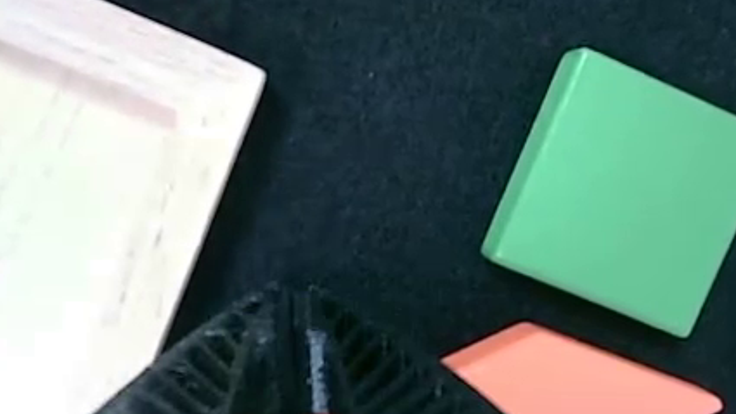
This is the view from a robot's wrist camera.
Does the green square have a width larger than 2.2 inches? No.
Tell me how far into the scene the green square sits, measured from the camera. Roughly is fine. Estimated at 5 inches.
